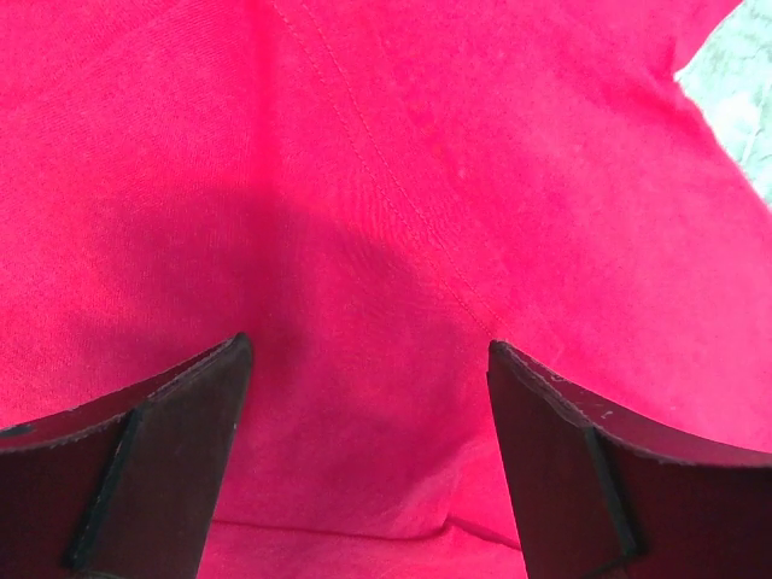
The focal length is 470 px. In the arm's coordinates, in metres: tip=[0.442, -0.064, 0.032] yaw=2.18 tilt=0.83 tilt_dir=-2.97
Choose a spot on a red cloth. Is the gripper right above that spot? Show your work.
Red cloth: at (379, 186)
Spot straight below the gripper: (347, 336)
Error right in the image ≈ 0.012 m
Error up in the image ≈ 0.052 m
Image right, in the arm's axes = (cos(yaw), sin(yaw)) = (cos(2.18), sin(2.18)) = (-0.572, 0.820)
Image up, in the arm's axes = (-sin(yaw), cos(yaw)) = (-0.820, -0.572)
Move = error right · image right + error up · image up = 0.012 · (-0.572, 0.820) + 0.052 · (-0.820, -0.572) = (-0.050, -0.020) m
Goal = tip + move = (0.442, -0.064) + (-0.050, -0.020) = (0.392, -0.084) m
Distance to move = √((-0.050)² + (-0.020)²) = 0.054 m
Lined up (within 0.02 m)? 0.054 ≥ 0.02, so no
